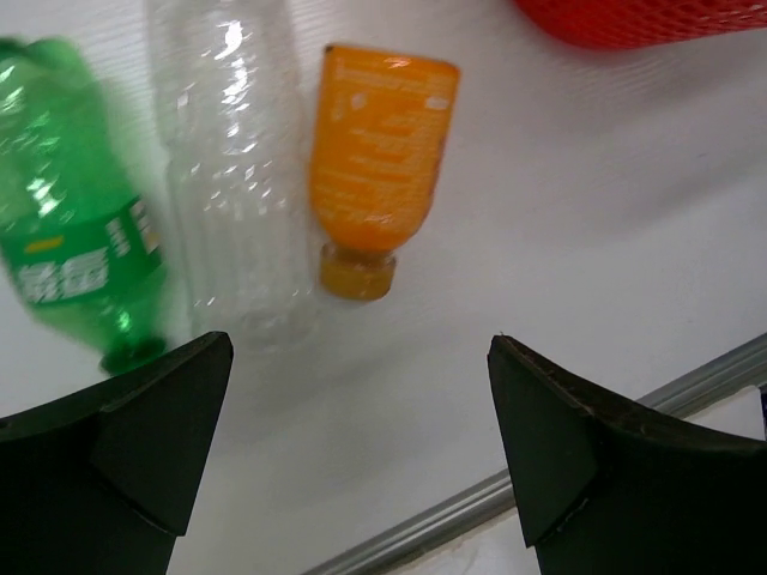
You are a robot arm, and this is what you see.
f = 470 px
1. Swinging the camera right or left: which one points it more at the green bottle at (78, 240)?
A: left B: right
A
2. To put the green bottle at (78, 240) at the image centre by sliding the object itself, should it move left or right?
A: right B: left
A
